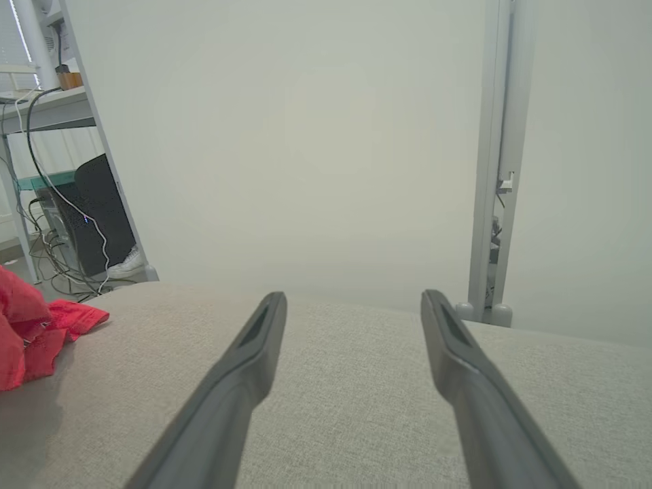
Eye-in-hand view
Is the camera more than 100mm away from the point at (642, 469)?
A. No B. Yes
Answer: B
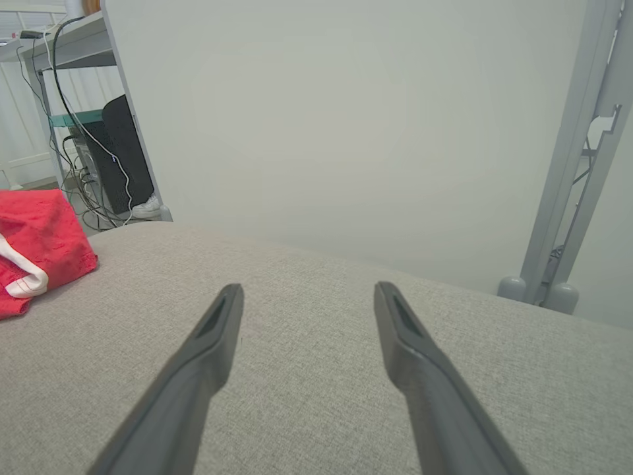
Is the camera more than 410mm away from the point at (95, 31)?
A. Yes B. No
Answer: A
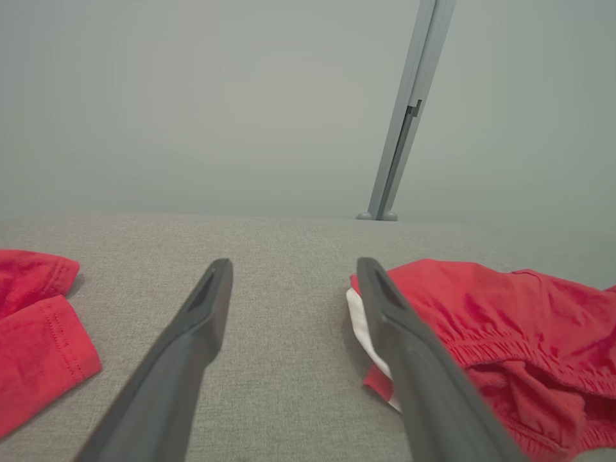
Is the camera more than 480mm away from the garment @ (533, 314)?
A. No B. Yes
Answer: A
